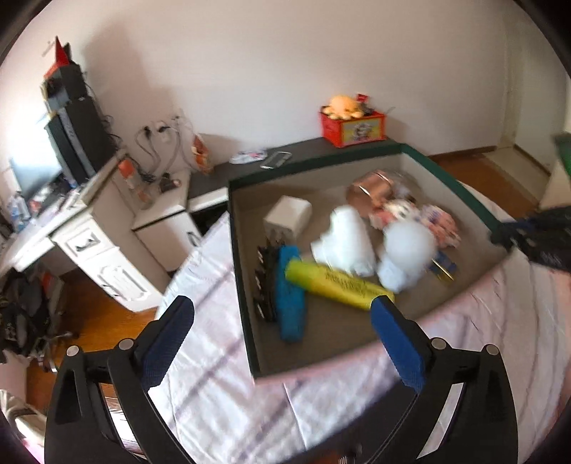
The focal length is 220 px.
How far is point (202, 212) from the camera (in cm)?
94.8
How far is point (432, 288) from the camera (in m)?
0.177
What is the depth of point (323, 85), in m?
1.002
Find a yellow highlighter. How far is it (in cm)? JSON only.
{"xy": [322, 281], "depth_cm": 18.4}
